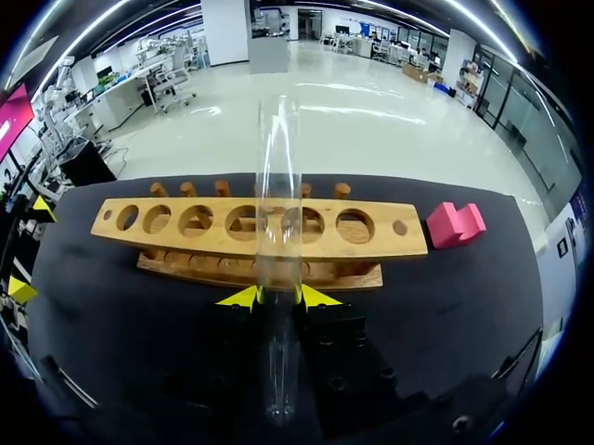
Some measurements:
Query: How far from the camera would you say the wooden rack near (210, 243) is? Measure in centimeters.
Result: 9.6 cm
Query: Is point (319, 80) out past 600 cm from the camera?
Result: nope
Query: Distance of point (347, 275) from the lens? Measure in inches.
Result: 6.1 in
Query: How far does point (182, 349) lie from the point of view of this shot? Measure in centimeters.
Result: 12.4 cm
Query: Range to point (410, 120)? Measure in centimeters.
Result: 198.9 cm
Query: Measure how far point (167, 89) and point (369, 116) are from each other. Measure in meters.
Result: 2.665 m
